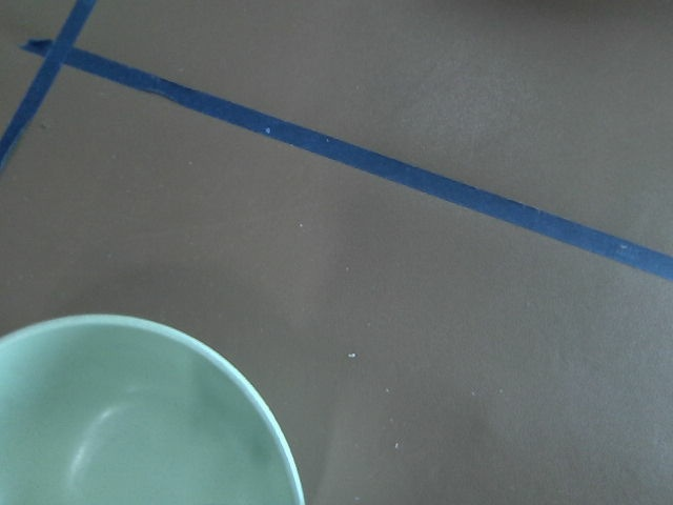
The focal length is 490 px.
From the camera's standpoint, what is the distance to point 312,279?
0.208m

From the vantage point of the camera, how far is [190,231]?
21.4 centimetres

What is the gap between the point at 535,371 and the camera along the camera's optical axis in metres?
0.197

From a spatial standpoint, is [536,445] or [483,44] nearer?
[536,445]

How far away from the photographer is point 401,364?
0.656ft

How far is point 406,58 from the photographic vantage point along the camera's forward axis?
0.227m

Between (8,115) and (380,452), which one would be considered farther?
(8,115)

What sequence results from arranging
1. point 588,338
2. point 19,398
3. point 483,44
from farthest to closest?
point 483,44 → point 588,338 → point 19,398

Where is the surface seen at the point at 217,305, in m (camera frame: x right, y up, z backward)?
(-0.051, -0.023, -0.207)

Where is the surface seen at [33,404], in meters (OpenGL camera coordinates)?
(-0.114, -0.057, -0.181)

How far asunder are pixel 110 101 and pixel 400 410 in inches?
7.53

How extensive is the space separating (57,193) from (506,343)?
0.208m

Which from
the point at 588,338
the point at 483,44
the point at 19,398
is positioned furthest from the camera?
the point at 483,44

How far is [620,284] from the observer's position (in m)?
0.203

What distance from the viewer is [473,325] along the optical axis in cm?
20.2

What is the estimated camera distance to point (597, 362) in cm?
19.7

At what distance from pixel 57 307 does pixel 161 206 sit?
62 millimetres

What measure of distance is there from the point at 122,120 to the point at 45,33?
6.4cm

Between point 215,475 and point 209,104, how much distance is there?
160 mm

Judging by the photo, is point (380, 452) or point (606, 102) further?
point (606, 102)

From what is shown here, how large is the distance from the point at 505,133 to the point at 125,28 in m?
0.187

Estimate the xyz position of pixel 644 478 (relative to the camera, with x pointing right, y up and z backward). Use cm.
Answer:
(11.9, -8.8, -18.8)

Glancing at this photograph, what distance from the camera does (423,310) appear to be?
20.4 centimetres
